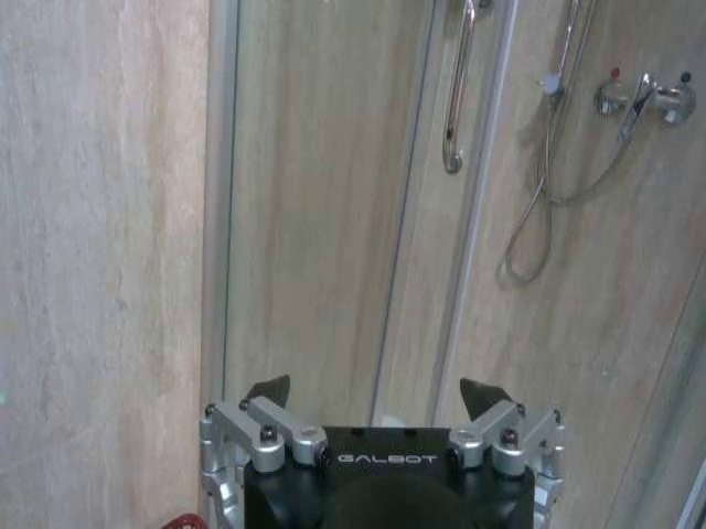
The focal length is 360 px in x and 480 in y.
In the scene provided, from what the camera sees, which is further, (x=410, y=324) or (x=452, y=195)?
(x=410, y=324)

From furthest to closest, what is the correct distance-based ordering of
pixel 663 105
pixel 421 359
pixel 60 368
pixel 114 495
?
1. pixel 421 359
2. pixel 663 105
3. pixel 114 495
4. pixel 60 368

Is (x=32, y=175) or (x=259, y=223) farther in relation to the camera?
(x=259, y=223)

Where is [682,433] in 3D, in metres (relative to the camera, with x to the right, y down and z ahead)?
(0.884, 0.334, 0.984)

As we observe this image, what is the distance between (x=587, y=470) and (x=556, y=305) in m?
0.394

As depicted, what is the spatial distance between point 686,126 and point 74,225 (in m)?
1.352

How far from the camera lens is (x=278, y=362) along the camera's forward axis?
3.117 feet

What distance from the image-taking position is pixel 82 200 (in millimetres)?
557

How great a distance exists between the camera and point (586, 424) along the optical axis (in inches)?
43.69

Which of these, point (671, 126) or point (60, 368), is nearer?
point (60, 368)

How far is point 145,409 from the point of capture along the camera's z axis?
2.342ft

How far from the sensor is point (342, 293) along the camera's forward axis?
3.700 feet

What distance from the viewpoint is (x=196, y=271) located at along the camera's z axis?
731mm

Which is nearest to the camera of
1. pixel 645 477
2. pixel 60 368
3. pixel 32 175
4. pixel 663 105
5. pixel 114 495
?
pixel 32 175

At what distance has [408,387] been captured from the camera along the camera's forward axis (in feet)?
4.743

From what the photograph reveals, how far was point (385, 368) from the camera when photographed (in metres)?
1.478

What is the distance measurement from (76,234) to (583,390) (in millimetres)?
1297

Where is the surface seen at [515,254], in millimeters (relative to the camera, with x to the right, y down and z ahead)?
(513, -40, 1178)

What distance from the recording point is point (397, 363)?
1463 millimetres

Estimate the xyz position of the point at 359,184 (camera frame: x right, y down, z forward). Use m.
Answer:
(0.002, -0.187, 1.052)

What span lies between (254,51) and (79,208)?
1.158 feet

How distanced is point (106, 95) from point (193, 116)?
0.137m

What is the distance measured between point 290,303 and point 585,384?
90.7cm
